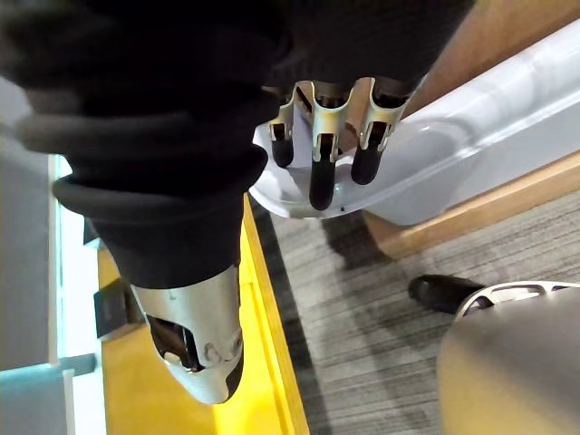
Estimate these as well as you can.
Question: Work out how far the white bin at column 489, row 136 is from the camera's viewpoint. I need it in inches. Just the number.
Answer: 5.5

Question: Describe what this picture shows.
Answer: A black robotic hand with metal-and-black fingertips reaches over a white plastic container on a wooden surface, with a grey carpeted floor, a bright yellow surface and part of a chair also in view.

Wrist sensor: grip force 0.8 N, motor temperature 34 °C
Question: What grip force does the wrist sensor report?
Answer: The reported grip force is 0.8 N.

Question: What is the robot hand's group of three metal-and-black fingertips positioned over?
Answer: The three fingertips are over the edge of a white plastic container.

